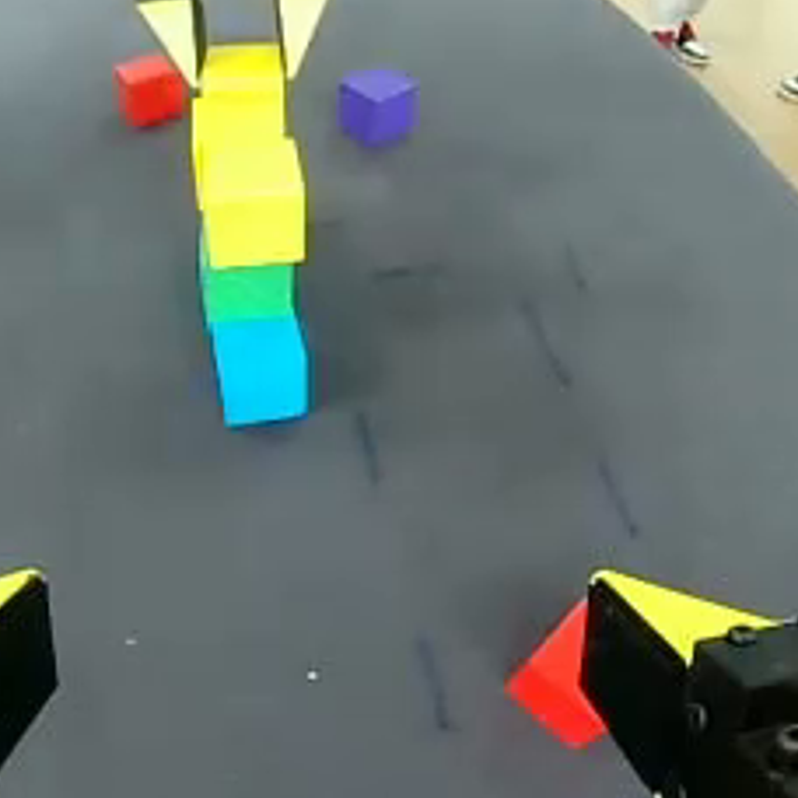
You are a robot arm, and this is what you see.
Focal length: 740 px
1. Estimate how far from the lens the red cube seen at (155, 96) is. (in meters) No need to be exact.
Around 0.40 meters
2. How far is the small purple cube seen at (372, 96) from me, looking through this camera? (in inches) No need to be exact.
Around 15 inches
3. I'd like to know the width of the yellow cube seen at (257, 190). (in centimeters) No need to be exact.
Around 3 centimeters
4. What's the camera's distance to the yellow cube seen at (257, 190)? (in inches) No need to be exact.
Around 9 inches
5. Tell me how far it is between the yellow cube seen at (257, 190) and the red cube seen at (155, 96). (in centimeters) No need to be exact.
Around 22 centimeters
